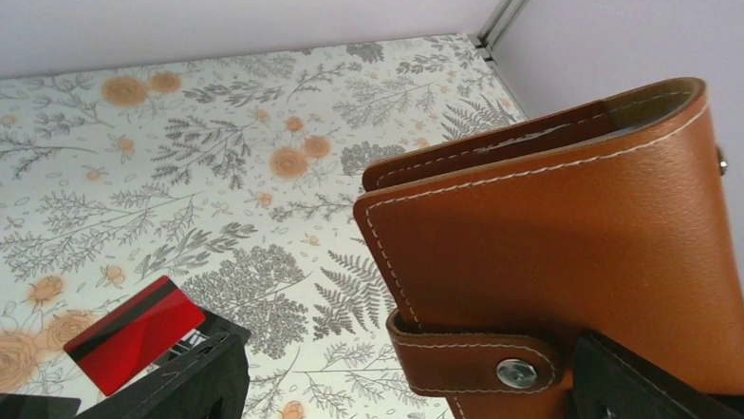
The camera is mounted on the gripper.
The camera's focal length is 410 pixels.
[request] Which sideways direction, right or left, would not bring the gripper nearer to the black VIP credit card at (31, 412) as the camera sees it?
[reply] Right.
[request] If the camera rolled a full turn around its lens axis, which side of the image would the black VIP credit card at (31, 412) be on, right or left?
[reply] Left.
